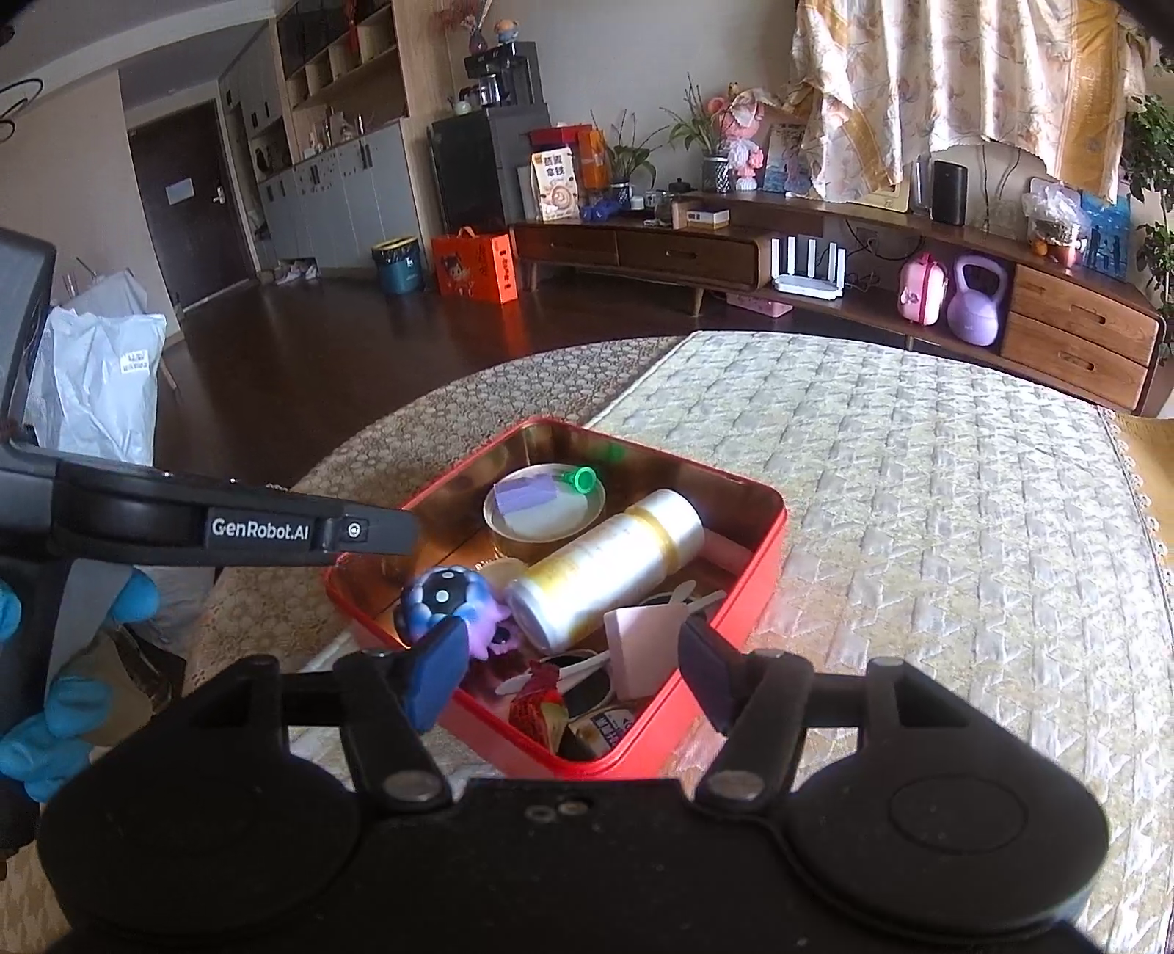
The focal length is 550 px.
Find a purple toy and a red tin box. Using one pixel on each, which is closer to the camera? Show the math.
Purple toy: pixel (446, 591), depth ≈ 25.5 cm
Red tin box: pixel (748, 511), depth ≈ 29.2 cm
Compare the depths: 25.5 < 29.2
Closer: purple toy
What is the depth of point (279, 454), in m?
1.576
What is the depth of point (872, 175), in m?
1.336
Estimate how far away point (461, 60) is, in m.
2.062
